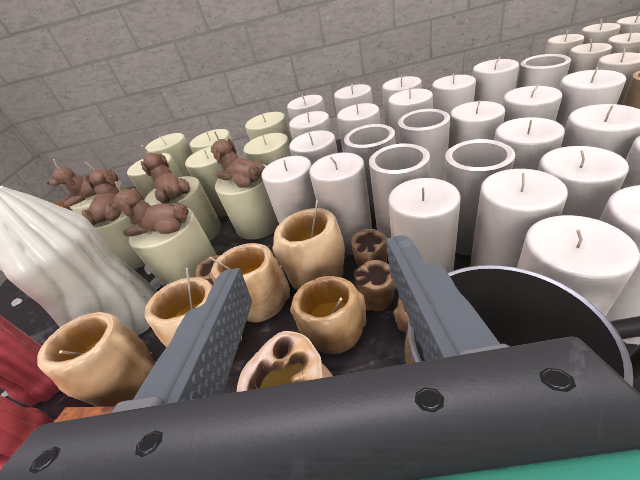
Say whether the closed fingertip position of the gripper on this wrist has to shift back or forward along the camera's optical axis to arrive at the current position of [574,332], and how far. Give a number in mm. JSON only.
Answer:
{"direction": "forward", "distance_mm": 34}

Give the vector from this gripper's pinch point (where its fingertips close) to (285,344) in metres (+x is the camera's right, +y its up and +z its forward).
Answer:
(-0.026, -0.070, 0.111)

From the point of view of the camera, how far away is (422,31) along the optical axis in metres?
2.036

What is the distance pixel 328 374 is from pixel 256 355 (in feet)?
0.194

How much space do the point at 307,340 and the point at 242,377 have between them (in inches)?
2.15

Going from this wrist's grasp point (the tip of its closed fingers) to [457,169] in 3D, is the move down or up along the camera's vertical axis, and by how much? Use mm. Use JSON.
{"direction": "up", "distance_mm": 85}

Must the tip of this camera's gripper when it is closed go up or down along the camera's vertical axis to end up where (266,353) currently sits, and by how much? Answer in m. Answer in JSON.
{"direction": "down", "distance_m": 0.073}

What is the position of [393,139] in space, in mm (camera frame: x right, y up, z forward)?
(90, 123, 394)

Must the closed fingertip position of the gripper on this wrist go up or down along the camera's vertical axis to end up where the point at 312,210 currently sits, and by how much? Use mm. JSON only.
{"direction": "up", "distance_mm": 48}

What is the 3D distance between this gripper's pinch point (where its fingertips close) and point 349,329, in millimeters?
158

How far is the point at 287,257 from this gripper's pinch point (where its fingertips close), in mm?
197

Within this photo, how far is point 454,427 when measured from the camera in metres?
0.049

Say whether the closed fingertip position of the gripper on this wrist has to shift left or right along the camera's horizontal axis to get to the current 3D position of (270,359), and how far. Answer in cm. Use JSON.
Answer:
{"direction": "left", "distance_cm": 3.6}

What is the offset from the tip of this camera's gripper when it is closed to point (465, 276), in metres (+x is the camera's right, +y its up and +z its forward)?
(0.096, -0.009, 0.056)

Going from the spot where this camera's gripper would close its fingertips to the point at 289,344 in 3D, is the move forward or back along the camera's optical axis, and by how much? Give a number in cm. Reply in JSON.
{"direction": "forward", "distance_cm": 10.8}

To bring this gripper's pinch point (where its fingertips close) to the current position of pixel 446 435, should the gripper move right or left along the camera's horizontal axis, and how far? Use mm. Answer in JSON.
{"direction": "right", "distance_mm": 21}

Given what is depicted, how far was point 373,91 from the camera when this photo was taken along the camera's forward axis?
2.248 meters

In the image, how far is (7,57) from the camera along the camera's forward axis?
77.37 inches

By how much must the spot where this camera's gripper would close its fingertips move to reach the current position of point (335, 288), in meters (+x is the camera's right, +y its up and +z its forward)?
(0.017, -0.034, 0.171)

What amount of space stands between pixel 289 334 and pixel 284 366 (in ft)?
0.085
